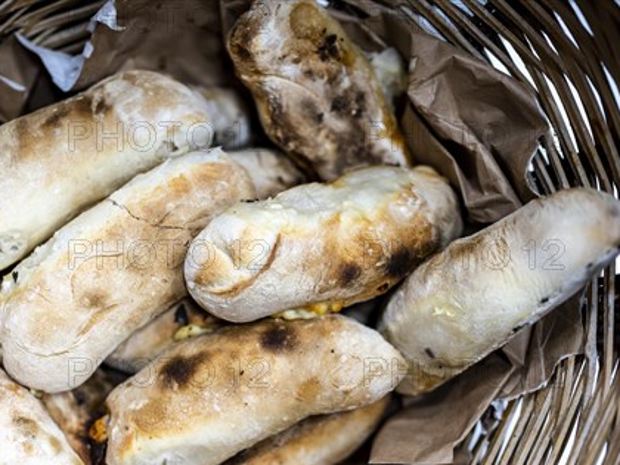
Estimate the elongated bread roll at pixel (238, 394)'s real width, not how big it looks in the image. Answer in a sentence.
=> Width-wise, the elongated bread roll at pixel (238, 394) comes in at 5.8 centimeters.
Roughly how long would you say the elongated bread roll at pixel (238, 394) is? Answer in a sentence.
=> The estimated length of the elongated bread roll at pixel (238, 394) is 14.5 centimeters.
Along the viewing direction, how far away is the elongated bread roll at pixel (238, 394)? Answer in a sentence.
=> The camera is separated from the elongated bread roll at pixel (238, 394) by 59.5 centimeters.
